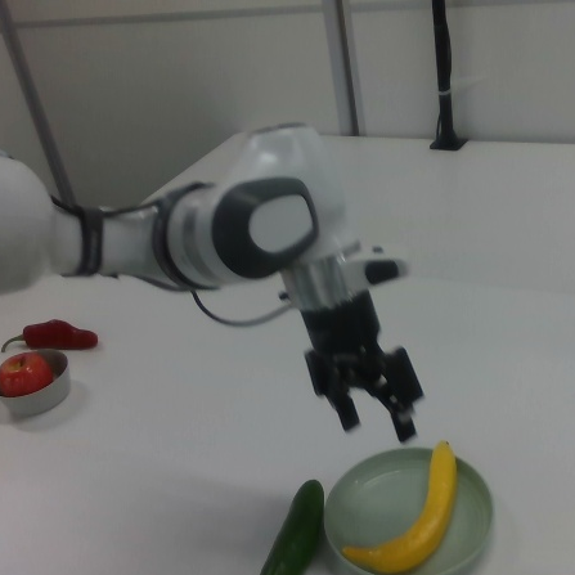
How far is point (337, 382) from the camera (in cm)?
83.1
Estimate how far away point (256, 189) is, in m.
0.678
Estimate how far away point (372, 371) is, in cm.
78.8
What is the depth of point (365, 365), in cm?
79.0
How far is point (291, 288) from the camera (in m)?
0.770
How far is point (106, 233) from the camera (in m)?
0.707
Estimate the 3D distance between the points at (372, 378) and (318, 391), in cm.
10.2
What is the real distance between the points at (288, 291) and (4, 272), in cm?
30.1
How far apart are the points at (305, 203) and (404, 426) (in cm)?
25.1
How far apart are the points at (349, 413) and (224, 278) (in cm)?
25.2
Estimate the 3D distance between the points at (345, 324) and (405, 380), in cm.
8.1
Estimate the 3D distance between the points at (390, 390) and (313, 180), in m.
0.228
